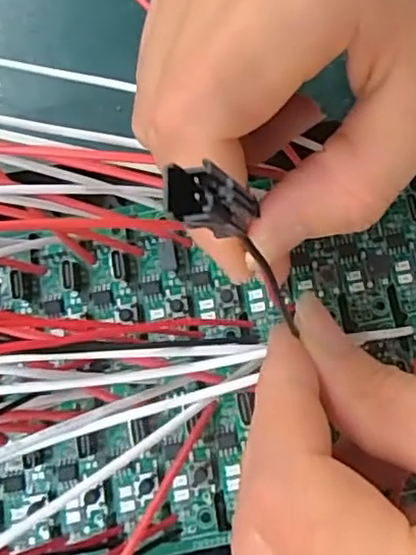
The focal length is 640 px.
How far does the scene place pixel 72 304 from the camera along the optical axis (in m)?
0.19

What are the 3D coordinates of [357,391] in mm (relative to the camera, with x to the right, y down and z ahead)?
(32, 23, 139)

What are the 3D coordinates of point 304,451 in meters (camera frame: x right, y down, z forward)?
(0.017, 0.029, 0.118)

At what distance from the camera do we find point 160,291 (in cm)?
18.7

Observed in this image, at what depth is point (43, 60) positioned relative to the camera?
0.23 metres

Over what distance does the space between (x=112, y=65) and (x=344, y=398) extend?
0.476 ft

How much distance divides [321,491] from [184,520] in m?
0.08

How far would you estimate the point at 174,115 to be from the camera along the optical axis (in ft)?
0.37

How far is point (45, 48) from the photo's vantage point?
225mm

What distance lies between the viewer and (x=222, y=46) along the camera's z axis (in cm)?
10.9

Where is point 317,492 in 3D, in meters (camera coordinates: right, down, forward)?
(0.018, 0.034, 0.113)

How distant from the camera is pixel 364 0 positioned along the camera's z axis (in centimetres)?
10.5

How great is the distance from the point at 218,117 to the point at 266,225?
0.03 m

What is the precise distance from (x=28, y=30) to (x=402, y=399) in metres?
0.18

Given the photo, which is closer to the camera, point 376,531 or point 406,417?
point 376,531

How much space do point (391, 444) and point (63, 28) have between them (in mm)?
178

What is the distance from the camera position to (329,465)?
0.382ft

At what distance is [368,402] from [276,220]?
0.138ft

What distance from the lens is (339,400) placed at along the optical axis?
0.458 feet
